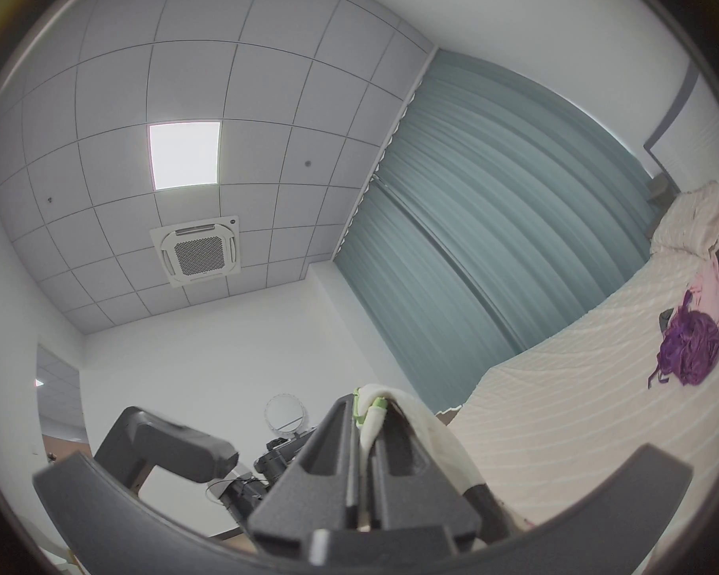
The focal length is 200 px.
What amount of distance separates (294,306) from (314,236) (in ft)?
3.802

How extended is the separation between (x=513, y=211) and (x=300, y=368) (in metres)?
2.945

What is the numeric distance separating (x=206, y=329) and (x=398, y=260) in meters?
2.744

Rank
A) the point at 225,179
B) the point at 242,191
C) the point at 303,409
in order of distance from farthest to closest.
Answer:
the point at 303,409 > the point at 242,191 > the point at 225,179

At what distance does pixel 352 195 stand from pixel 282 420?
9.868 feet

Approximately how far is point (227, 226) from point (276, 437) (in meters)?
2.464

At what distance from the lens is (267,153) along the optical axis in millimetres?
1595

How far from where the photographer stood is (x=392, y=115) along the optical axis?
1879 millimetres

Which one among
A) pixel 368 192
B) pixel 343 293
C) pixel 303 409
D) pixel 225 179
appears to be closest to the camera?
pixel 225 179

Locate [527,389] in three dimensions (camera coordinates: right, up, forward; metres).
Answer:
(0.873, -0.522, 0.810)

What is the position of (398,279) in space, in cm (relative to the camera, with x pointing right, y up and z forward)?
(48.1, 10.2, 250.8)

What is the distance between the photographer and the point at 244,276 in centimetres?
270.2

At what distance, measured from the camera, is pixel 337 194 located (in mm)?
2479

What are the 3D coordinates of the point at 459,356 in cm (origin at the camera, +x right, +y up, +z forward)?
(106.8, -73.3, 200.2)

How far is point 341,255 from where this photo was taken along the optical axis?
3397 mm

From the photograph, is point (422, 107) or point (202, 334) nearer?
point (422, 107)

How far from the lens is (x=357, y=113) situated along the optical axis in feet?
5.547

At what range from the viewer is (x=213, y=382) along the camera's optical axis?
80.81 inches

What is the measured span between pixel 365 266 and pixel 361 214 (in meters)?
0.752

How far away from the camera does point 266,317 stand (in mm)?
2883

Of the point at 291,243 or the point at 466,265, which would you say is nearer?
the point at 466,265

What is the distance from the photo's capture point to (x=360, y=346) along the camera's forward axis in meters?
2.778

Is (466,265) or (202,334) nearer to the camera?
(466,265)
